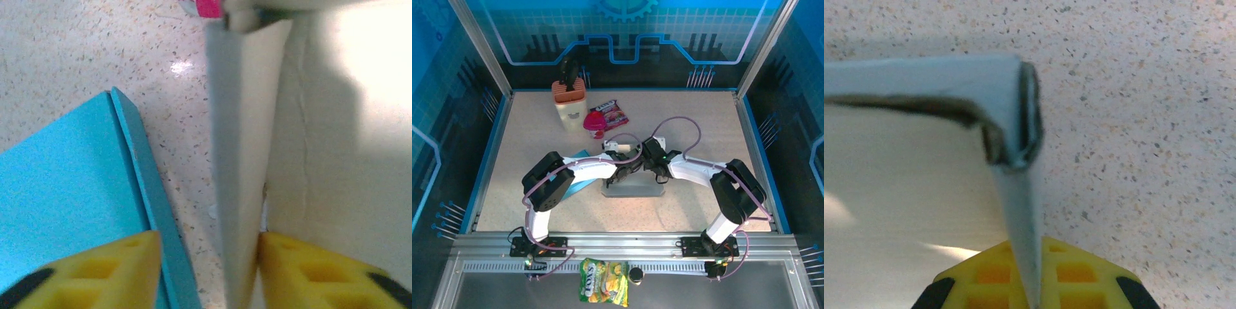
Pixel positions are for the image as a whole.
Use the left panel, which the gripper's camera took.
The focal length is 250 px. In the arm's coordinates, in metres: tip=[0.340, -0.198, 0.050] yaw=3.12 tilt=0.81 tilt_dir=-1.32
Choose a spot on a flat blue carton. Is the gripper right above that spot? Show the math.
Flat blue carton: pixel (64, 193)
Where the gripper would land: (230, 242)
Gap right in the picture: about -0.086 m
Gap up in the picture: about 0.024 m
Picture right, in the arm's axes = (cos(yaw), sin(yaw)) = (cos(3.12), sin(3.12)) = (-1.000, 0.022)
Picture up, in the arm's axes = (-sin(yaw), cos(yaw)) = (-0.022, -1.000)
Move = gap right * picture right + gap up * picture up = -0.086 * (-1.000, 0.022) + 0.024 * (-0.022, -1.000) = (0.085, -0.026) m
Target = tip + move = (0.340, -0.198) + (0.085, -0.026) = (0.425, -0.224) m
Length of the move = sqrt(0.085^2 + (-0.026)^2) = 0.089 m
Lined up (within 0.02 m)? 0.089 >= 0.02, so no
